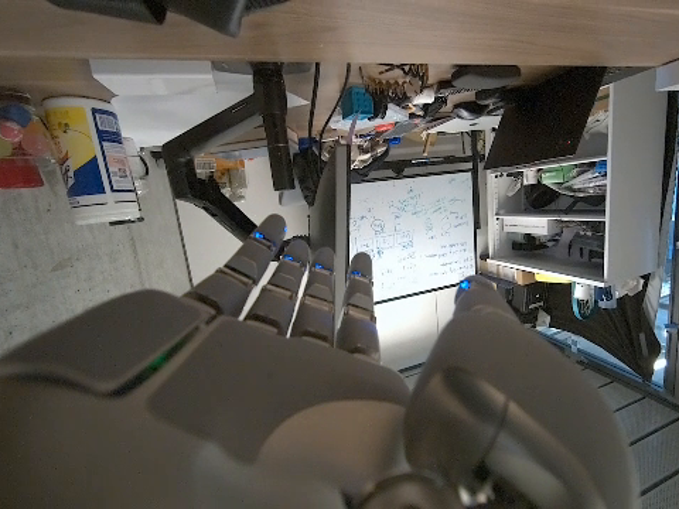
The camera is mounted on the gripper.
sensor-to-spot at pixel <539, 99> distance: 0.79 m
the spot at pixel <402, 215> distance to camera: 2.19 m
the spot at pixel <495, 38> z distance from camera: 0.43 m
